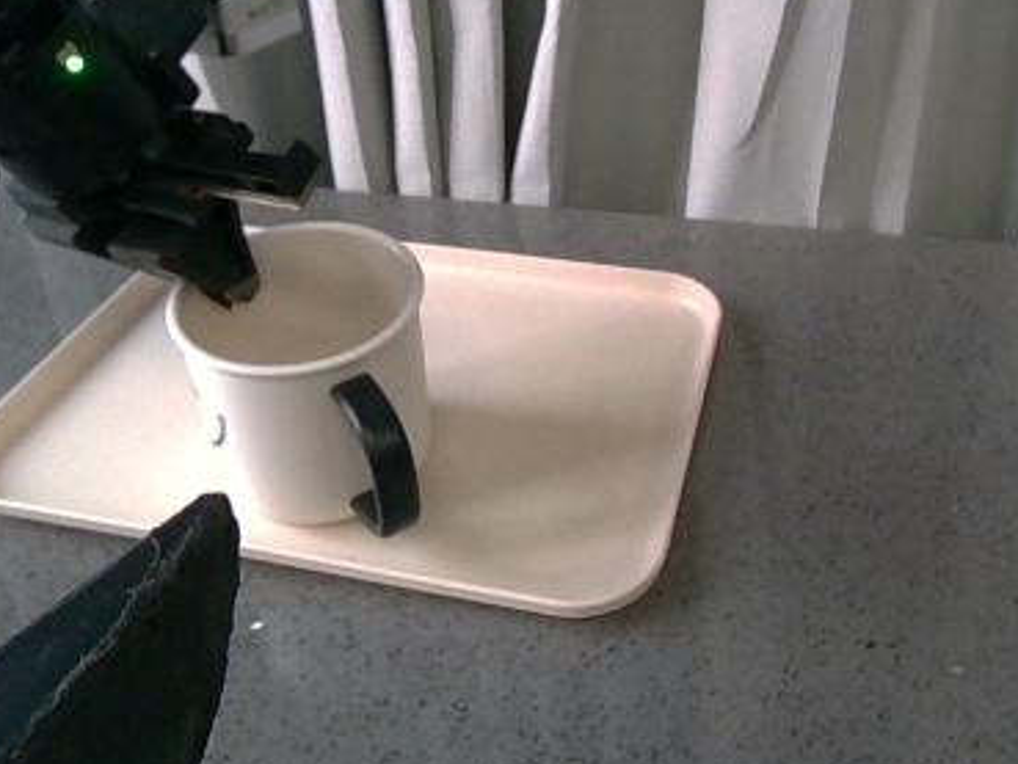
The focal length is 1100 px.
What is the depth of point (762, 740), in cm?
35.0
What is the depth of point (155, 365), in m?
0.522
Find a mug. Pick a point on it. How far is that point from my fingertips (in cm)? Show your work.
Where the fingertips would meet: at (691, 533), depth ≈ 10.0 cm
Mug: at (307, 370), depth ≈ 37.2 cm
Ahead = object depth - fingertip depth = 37.2 - 10.0 = 27.2 cm
Right of the fingertips ≈ -10.9 cm
Down from the fingertips ≈ 0.6 cm
Straight-line distance = sqrt(ahead^2 + right^2 + down^2) = sqrt(27.2^2 + (-10.9)^2 + 0.6^2) = 29.3 cm
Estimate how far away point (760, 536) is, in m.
0.427
